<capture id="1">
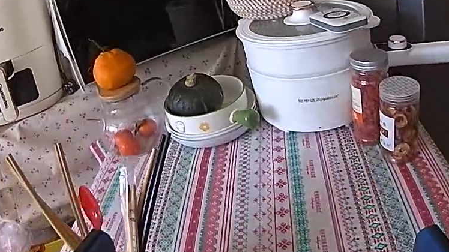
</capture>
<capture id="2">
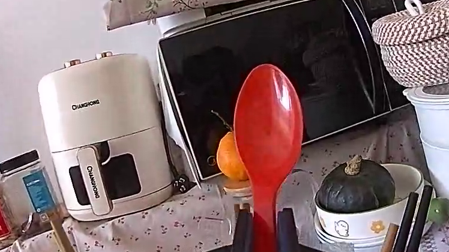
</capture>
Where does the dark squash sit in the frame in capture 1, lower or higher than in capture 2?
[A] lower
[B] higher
[B] higher

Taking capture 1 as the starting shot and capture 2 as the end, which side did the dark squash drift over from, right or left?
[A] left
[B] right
[A] left

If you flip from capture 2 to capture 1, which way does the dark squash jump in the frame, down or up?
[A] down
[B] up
[B] up

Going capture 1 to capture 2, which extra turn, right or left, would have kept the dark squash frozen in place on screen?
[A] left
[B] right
[B] right

